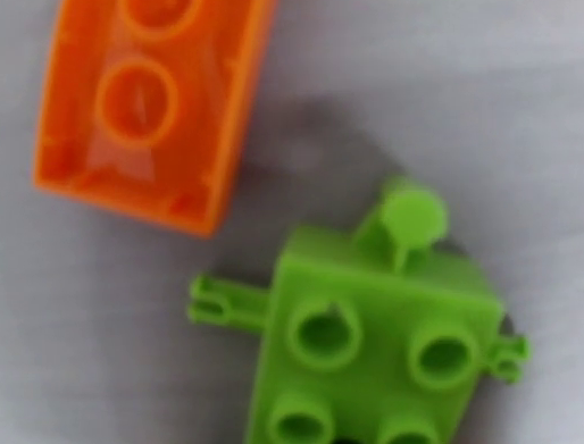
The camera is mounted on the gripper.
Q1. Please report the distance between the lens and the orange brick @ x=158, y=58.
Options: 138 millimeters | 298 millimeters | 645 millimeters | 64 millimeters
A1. 64 millimeters

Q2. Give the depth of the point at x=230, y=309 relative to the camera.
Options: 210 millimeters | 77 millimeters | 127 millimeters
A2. 77 millimeters

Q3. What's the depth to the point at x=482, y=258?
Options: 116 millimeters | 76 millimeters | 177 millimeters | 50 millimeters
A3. 76 millimeters

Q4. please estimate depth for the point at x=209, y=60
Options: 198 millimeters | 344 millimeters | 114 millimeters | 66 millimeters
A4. 66 millimeters

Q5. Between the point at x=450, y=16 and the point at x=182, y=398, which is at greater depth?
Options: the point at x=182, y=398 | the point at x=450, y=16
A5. the point at x=182, y=398

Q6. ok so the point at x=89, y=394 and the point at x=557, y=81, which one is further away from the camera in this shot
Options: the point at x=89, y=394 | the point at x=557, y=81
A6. the point at x=89, y=394

